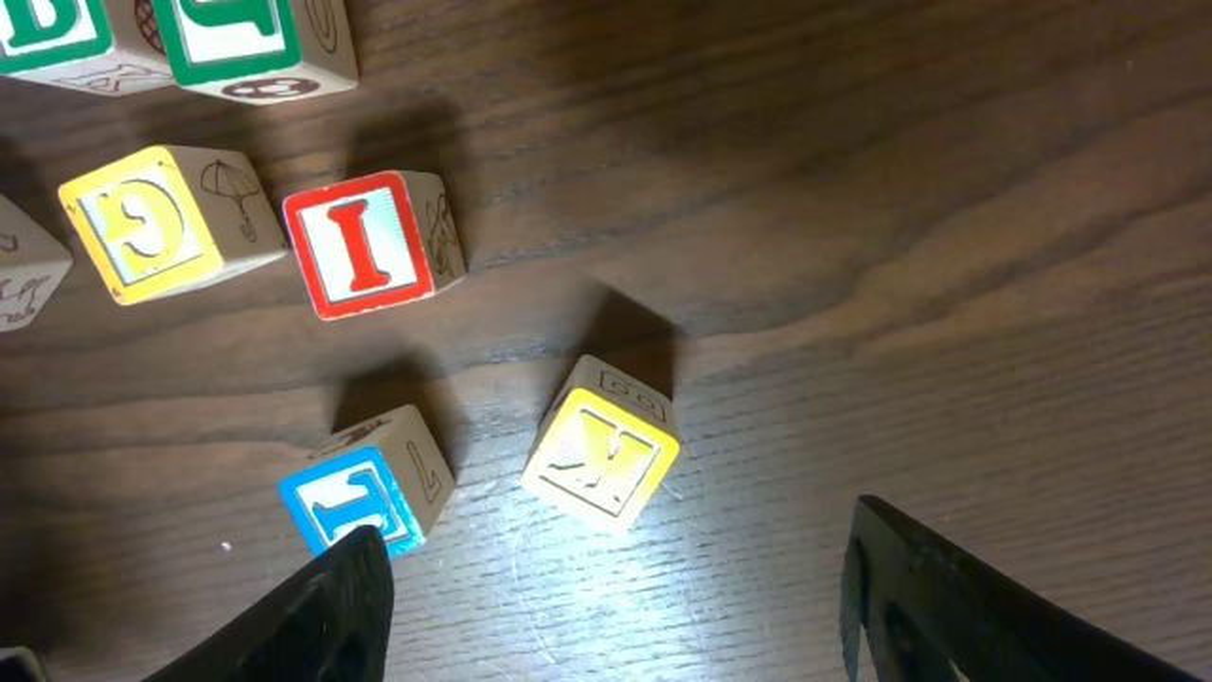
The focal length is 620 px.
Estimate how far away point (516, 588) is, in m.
0.196
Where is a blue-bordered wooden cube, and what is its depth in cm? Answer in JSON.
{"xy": [375, 482], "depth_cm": 15.5}
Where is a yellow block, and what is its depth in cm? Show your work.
Position in the image: (603, 455)
Edges: (543, 431), (653, 492)
Size in pixels = √((653 − 543)² + (492 − 431)²) = 126 px
Real size ≈ 3.1 cm
Depth = focal length × real size / size in pixels = 620 × 3.1 / 126 = 15.3 cm
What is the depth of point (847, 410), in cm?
17.8
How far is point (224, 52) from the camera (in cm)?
13.2
